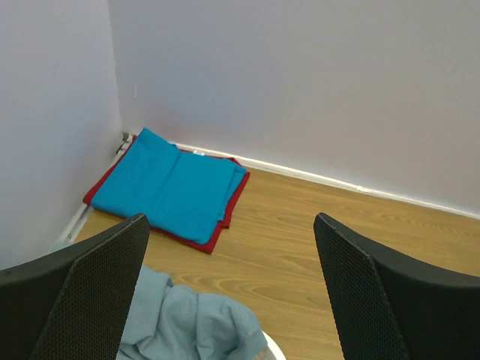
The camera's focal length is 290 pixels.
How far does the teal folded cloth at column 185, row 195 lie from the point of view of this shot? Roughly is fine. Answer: 57 cm
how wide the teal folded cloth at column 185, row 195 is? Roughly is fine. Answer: 23 cm
